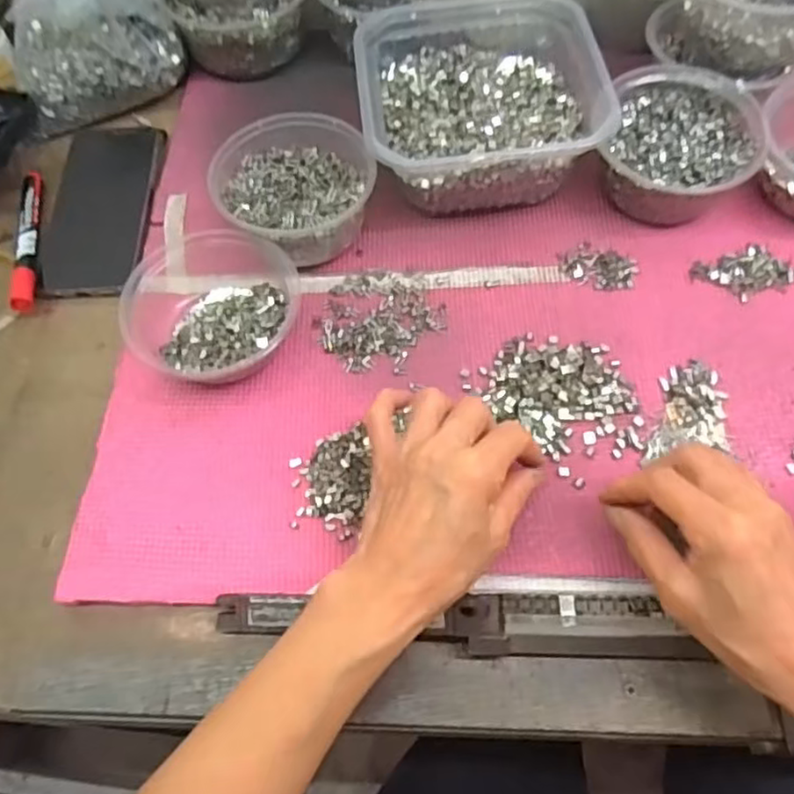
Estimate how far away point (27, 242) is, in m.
0.52
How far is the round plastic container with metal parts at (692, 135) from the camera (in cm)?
49.8
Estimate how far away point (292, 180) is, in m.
0.47
